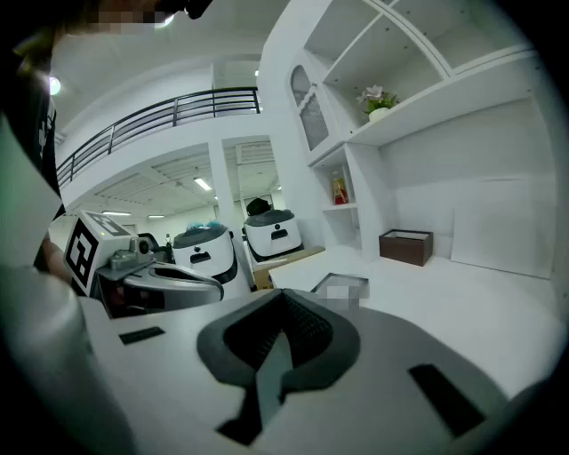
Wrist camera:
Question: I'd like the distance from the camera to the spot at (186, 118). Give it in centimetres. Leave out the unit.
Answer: 176.5

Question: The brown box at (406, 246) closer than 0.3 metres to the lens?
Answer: Nope.

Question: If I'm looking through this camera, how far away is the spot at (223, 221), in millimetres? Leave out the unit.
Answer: 1857

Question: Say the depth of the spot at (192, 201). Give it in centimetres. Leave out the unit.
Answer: 401.4

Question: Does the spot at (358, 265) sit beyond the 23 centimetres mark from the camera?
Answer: Yep.

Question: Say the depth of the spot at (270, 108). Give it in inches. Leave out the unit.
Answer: 68.2

